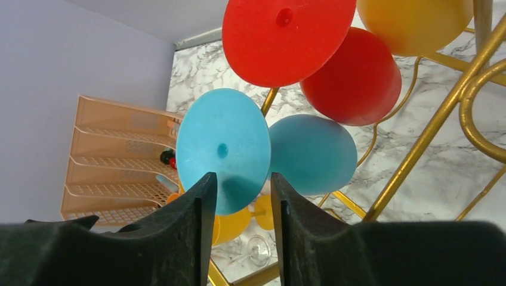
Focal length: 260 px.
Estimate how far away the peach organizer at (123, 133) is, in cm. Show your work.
Physical size ~ 34.0 cm
Edges: (114, 225), (134, 105)
Apparent size = sqrt((134 - 114)**2 + (225 - 105)**2) = 122 px
Depth = focal length * physical size / apparent size = 260 * 34.0 / 122 = 72.5 cm
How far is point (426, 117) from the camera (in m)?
0.376
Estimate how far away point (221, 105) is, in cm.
15.7
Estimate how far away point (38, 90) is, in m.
0.684
